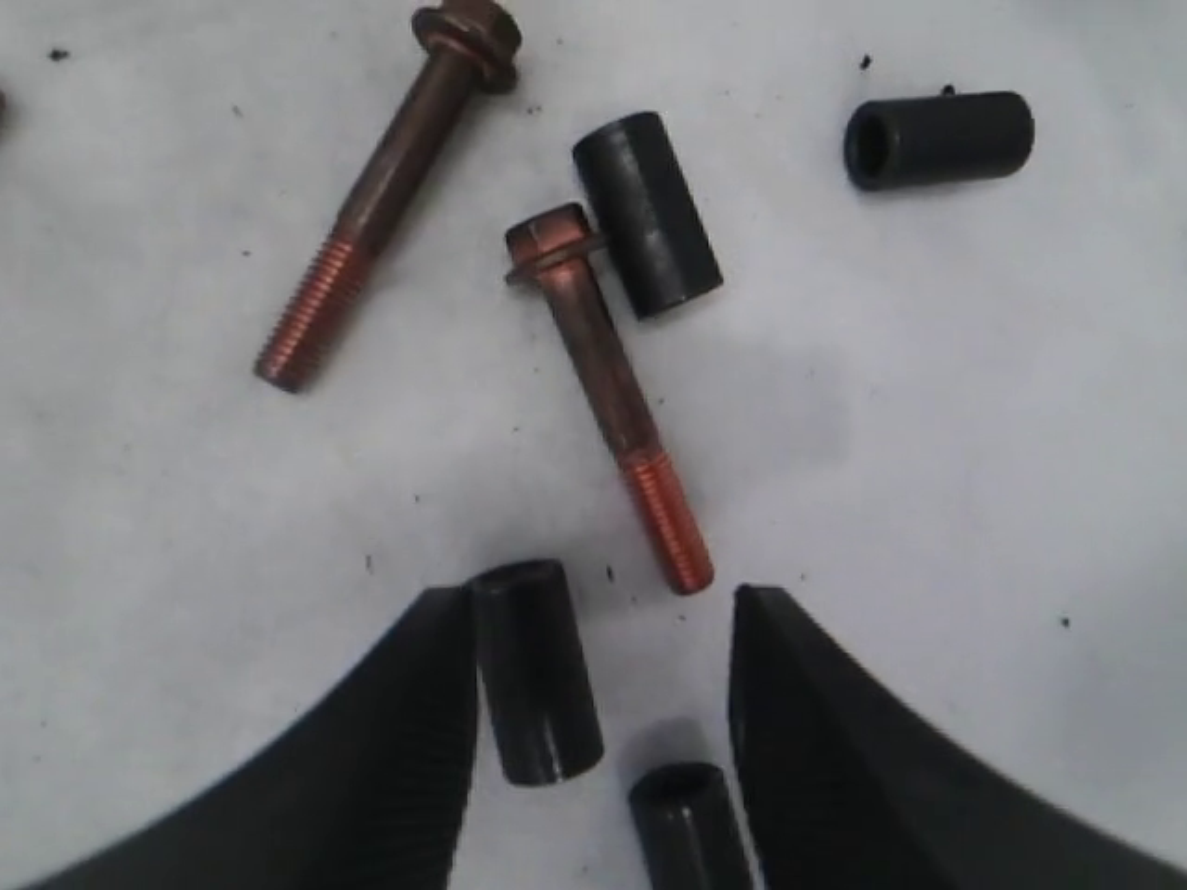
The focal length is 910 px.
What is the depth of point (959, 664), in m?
0.188
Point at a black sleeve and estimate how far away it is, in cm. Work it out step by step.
Position in the image: (535, 672)
Edge pixels: (509, 564), (558, 781)
Span in pixels = √((558 − 509)² + (781 − 564)²) = 222 px
Physical span ≈ 3.5 cm
Depth = focal length × physical span / span in pixels = 910 × 3.5 / 222 = 14.3 cm
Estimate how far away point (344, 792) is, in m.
0.072
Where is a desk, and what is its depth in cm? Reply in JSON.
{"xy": [965, 466], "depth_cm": 19.1}
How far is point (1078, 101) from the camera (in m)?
0.204
